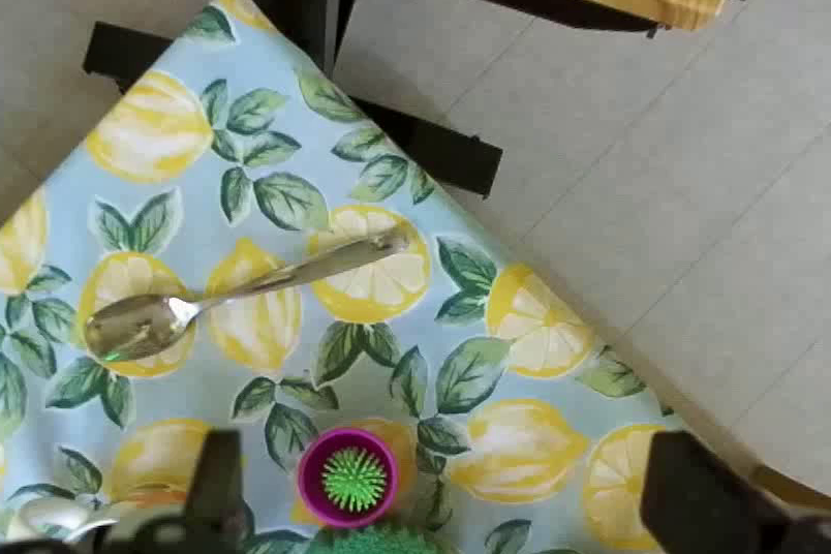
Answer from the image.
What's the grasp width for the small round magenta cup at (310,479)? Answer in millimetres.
Somewhere near 60 millimetres.
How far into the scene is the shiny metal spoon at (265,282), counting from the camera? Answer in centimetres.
It's about 47.8 centimetres away.
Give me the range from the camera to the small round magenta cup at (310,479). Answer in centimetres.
The camera is 46.2 centimetres from the small round magenta cup at (310,479).
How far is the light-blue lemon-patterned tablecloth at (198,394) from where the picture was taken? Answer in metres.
It's roughly 0.487 metres from the lens.
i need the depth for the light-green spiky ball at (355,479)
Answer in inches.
That's 18.1 inches.
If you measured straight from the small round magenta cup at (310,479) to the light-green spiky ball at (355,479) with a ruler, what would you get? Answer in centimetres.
It comes to 2.7 centimetres.
